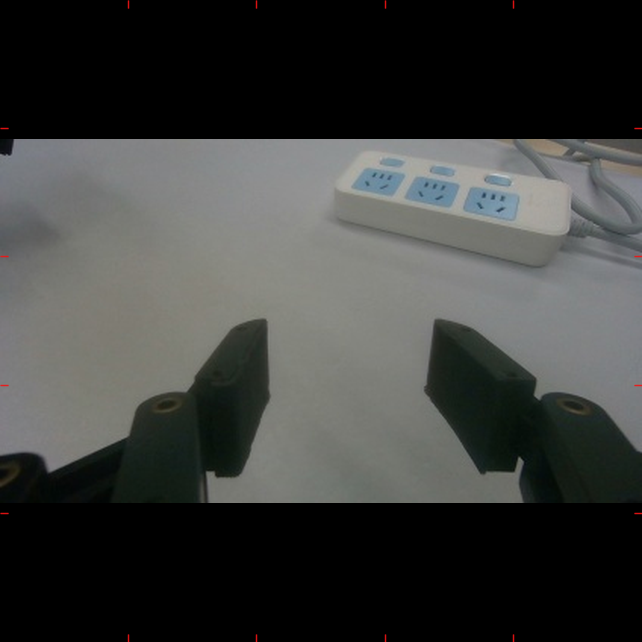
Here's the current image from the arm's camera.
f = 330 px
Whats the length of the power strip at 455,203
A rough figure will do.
0.16 m.
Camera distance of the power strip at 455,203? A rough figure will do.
0.23 m.
